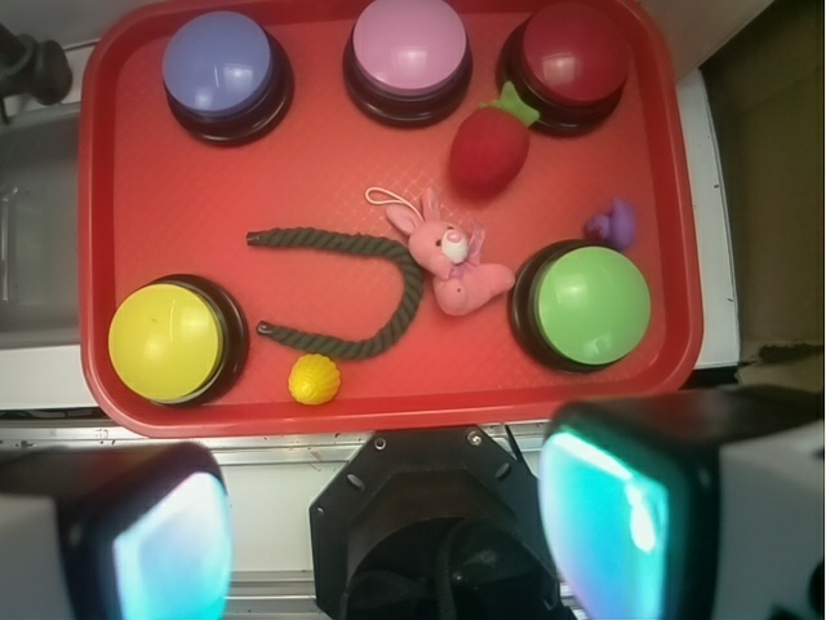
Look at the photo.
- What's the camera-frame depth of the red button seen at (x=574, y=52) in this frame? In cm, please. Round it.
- 25cm.
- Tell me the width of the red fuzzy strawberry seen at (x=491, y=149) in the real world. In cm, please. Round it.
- 4cm.
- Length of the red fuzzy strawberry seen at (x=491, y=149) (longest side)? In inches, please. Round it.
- 3in.
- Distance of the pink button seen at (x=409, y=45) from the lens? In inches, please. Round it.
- 10in.
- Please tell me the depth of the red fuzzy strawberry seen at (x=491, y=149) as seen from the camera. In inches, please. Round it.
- 10in.
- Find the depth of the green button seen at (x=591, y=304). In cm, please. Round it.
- 25cm.
